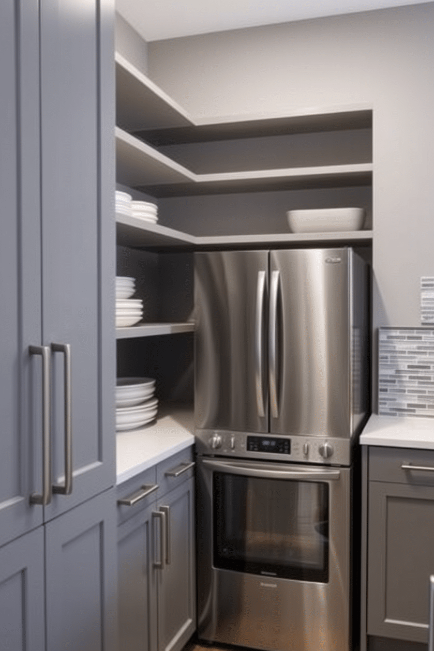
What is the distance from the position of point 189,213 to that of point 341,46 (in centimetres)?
106

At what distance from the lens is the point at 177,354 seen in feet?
11.2

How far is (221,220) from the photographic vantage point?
335 centimetres

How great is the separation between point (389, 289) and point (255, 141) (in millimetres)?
994

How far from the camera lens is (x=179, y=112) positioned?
285cm

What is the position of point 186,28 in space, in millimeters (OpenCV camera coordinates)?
(-145, -1433, 3211)

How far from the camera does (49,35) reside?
1.46m

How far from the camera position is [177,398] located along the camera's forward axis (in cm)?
343

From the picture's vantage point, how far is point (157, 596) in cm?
224

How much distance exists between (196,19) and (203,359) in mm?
1636

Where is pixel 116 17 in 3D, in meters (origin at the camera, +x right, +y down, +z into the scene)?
(-0.45, -1.39, 2.99)

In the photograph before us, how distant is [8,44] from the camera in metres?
1.31

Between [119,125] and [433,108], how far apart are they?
1.43 metres

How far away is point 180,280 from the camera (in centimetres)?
342

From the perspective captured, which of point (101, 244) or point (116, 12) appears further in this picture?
point (116, 12)

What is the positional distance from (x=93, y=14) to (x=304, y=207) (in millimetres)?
1724

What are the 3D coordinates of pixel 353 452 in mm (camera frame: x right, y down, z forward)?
(526, 492, 2549)

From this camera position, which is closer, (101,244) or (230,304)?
(101,244)

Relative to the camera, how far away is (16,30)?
52.6 inches

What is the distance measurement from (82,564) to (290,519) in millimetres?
1141

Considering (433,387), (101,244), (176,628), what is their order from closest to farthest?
(101,244) → (176,628) → (433,387)

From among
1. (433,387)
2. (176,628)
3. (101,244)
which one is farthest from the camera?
(433,387)
